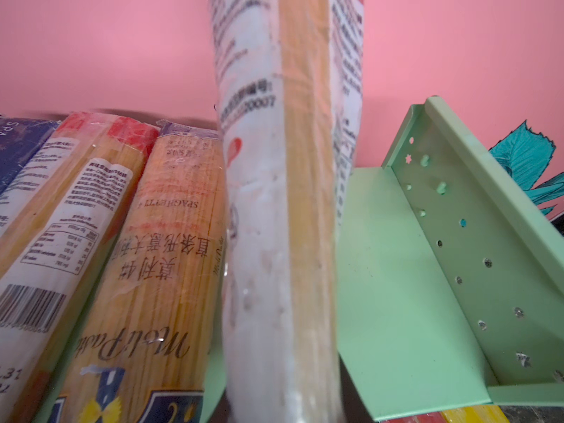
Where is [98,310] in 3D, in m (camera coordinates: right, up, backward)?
(-0.105, -0.053, -0.142)

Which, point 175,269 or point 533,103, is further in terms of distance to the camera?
point 533,103

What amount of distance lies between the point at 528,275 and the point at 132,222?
9.84 inches

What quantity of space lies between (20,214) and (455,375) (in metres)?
0.302

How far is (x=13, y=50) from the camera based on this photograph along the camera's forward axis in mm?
249

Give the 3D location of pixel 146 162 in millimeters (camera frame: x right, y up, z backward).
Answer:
(-123, 42, -221)

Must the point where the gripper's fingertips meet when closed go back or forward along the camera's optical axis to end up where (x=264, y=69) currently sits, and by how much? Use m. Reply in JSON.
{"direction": "back", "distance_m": 0.038}

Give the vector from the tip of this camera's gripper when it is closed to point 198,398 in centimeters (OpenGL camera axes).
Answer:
(-4.6, -4.4, -3.3)

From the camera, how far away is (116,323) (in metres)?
0.135

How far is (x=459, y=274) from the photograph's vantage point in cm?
17.8

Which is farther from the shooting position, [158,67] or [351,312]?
[158,67]

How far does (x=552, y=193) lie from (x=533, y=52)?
35.2 cm

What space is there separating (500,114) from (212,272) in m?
0.437

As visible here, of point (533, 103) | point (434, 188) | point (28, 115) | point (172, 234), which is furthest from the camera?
point (533, 103)

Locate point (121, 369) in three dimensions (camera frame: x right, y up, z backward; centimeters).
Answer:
(-7.9, -7.3, -12.2)

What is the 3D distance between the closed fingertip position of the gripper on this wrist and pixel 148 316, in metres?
0.088

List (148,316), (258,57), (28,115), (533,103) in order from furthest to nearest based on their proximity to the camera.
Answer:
1. (533,103)
2. (28,115)
3. (148,316)
4. (258,57)

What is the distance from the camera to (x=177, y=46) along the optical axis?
255 mm

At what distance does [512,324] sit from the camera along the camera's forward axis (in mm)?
139

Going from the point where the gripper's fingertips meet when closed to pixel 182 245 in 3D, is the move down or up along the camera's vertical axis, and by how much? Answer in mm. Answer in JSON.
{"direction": "up", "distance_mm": 27}

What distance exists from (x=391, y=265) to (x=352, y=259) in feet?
0.105

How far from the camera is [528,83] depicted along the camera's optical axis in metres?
0.300

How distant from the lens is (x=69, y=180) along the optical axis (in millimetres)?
187

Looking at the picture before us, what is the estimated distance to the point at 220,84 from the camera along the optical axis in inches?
2.59

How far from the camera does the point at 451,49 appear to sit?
0.876 ft

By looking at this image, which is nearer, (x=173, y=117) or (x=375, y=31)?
(x=375, y=31)

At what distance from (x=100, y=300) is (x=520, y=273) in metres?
0.244
